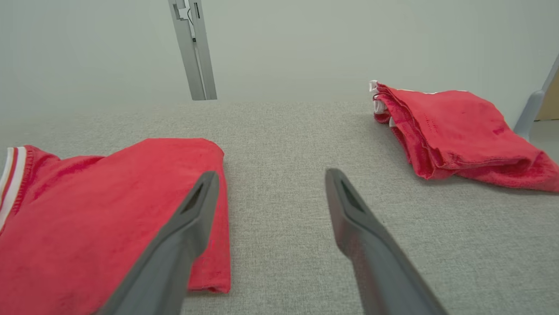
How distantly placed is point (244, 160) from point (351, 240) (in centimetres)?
22.9

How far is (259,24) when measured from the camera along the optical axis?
67.5cm

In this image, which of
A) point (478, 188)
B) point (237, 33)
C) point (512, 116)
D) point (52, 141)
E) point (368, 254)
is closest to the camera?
point (368, 254)

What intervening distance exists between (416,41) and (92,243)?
818 mm

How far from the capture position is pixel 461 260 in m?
0.210

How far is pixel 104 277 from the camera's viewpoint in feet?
0.551

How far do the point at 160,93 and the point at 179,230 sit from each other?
0.797m

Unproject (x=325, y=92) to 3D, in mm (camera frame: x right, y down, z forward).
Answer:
(132, -189, 788)

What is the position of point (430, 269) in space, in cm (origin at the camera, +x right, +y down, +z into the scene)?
(11.2, 8.4, 20.4)

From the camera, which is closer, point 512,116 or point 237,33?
point 237,33

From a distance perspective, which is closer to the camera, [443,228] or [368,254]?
[368,254]

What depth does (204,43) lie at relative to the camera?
697 mm

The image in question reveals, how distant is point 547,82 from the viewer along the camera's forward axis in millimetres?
809

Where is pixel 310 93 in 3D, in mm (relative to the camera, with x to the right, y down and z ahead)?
(90, -187, 792)

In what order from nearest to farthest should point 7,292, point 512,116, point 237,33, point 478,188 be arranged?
point 7,292 < point 478,188 < point 237,33 < point 512,116

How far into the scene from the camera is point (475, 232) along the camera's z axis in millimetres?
229

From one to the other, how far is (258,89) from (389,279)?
0.754 metres

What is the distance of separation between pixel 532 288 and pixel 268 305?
0.190 meters

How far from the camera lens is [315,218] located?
23.8 cm

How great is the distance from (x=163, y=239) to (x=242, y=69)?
72.6 cm

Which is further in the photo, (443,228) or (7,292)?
(443,228)

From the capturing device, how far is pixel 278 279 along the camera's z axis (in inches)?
7.77

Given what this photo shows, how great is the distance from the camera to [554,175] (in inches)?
10.09
